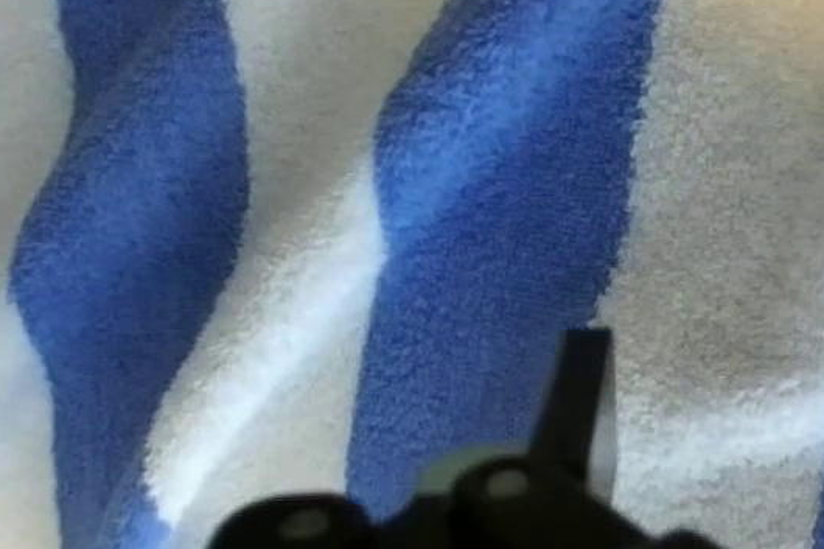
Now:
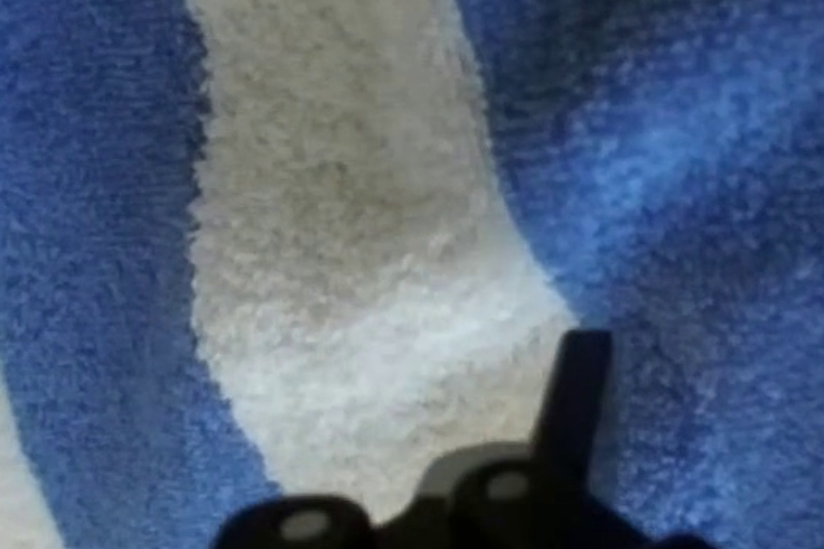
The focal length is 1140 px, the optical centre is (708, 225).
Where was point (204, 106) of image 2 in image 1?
[614, 263]
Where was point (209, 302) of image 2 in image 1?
hidden
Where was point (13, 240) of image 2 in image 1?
[412, 311]
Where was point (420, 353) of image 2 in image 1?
[720, 449]
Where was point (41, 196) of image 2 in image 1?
[461, 290]
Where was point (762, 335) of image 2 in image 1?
out of view
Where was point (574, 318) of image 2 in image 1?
out of view
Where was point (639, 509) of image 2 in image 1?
out of view
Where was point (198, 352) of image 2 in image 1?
hidden
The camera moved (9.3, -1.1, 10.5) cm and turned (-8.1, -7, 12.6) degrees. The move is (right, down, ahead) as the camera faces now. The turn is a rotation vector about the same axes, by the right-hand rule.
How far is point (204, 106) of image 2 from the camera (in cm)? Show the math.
Same point in image 1: (614, 263)
Lens distortion: small
With the camera's turn undone = (614, 263) rotated by (8.1, 7, -12.6) degrees = (745, 107)
Disparity in x = 745 − 204 = 541 px
Pixels from centre = 745 − 708 = 37 px
Depth = (focal length × move right − pixels from centre × move ahead) ÷ disparity = (1140 × 9.3 − 37 × 10.5) ÷ 541 = (10602 − 388.5) ÷ 541 = 10213.5 ÷ 541 = 18.9 cm
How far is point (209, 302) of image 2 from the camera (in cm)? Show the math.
Same point in image 1: hidden, so can't triangulate
Depth by eye ≈ 19.8 cm
